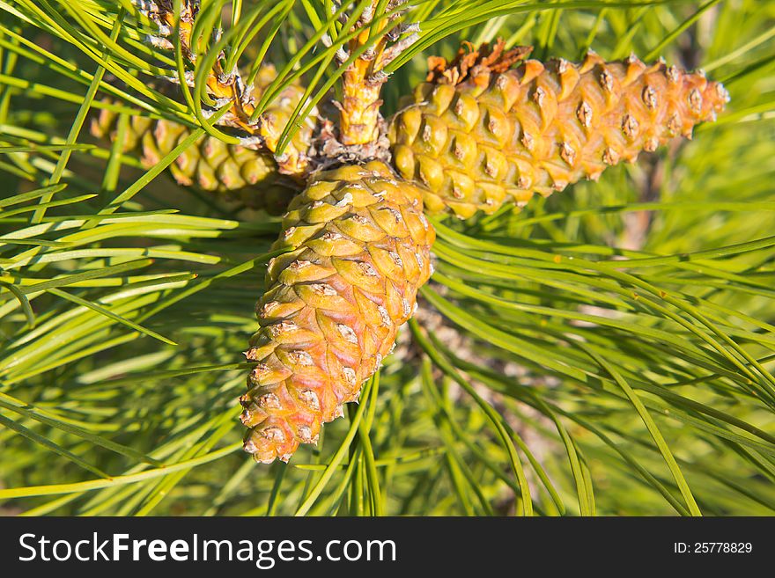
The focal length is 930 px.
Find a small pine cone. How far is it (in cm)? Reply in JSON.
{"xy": [536, 124], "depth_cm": 23.2}
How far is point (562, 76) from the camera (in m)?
0.233
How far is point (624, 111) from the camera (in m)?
0.235
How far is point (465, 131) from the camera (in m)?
0.232
